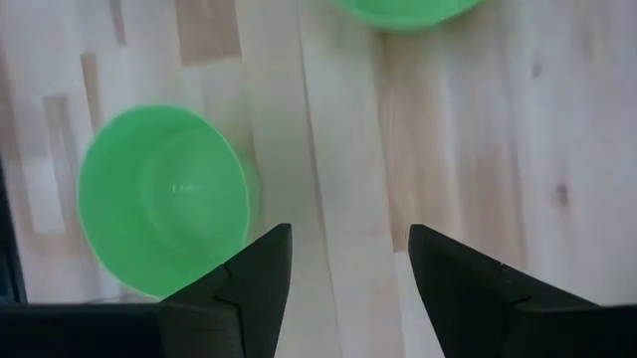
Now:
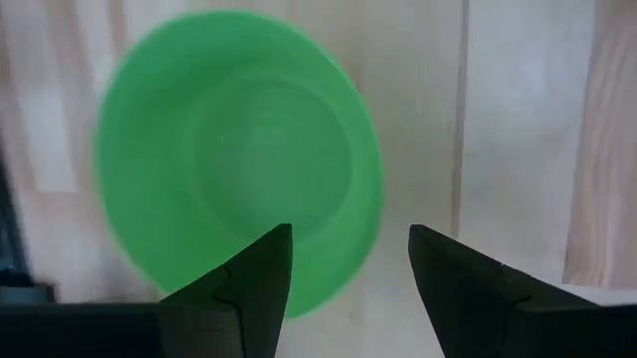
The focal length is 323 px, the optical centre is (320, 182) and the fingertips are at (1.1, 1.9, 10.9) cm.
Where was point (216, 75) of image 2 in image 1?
[158, 140]
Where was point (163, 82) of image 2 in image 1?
[123, 147]
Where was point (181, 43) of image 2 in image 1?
[132, 123]
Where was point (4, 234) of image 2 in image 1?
[5, 270]
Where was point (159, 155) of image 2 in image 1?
[125, 197]
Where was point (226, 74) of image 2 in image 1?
[165, 139]
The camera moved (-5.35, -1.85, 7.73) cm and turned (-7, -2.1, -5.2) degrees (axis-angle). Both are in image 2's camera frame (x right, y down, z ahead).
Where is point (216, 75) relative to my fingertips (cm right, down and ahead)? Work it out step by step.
In image 1: (158, 140)
Lens distortion: small
Without the rotation = (158, 140) rotated by (7, 2.1, 5.2) degrees = (175, 86)
Shift in x = 175 - 216 = -41 px
Pixels from centre = 175 - 320 = -145 px
Depth = (focal length × move right - pixels from centre × move ahead) / shift = (323 × (-5.35) - (-145) × 7.73) / (-41) = (-1728.05 - (-1120.85)) / (-41) = -607.2 / (-41) = 14.8 cm
Right of the camera = (x - centre x) × depth / focal length = (216 - 320) × 14.8 / 323 = -4.8 cm
Down from the camera = (y - centre y) × depth / focal length = (75 - 182) × 14.8 / 323 = -4.9 cm
From the fingertips = (right, down, depth) - fingertips = (-4.8, -4.9, 14.8) - (1.1, 1.9, 10.9) = (-5.9, -6.8, 3.9) cm
Between the fingers? no
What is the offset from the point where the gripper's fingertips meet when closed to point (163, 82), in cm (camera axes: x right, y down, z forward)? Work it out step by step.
In image 1: (123, 147)
Lens distortion: small, but the parallax is too slight for a reliable depth
Depth ≈ 13.9 cm
Right of the camera = (x - centre x) × depth / focal length = (163 - 320) × 13.9 / 323 = -6.8 cm
Down from the camera = (y - centre y) × depth / focal length = (82 - 182) × 13.9 / 323 = -4.3 cm
From the fingertips = (right, down, depth) - fingertips = (-6.8, -4.3, 13.9) - (1.1, 1.9, 10.9) = (-7.9, -6.2, 3.0) cm
Between the fingers? no
